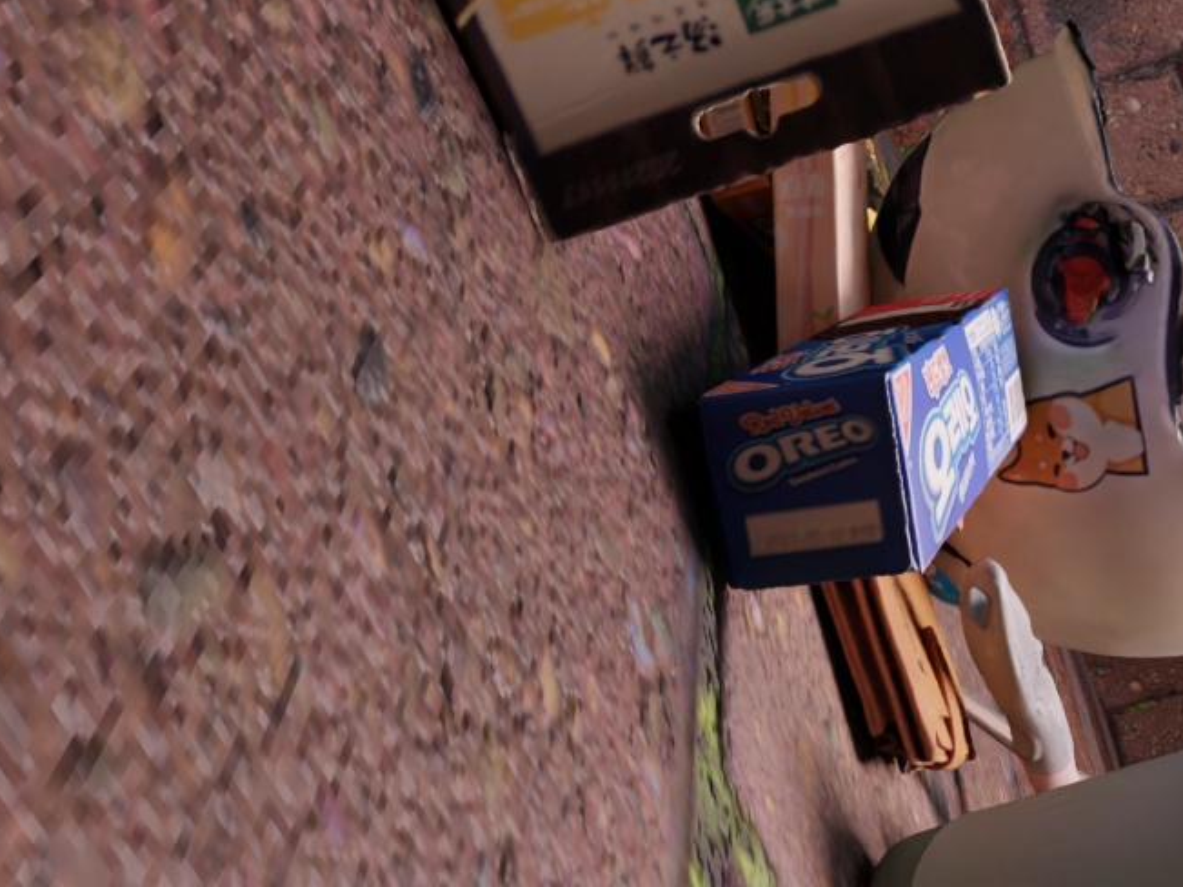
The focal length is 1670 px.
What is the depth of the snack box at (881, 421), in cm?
52.7
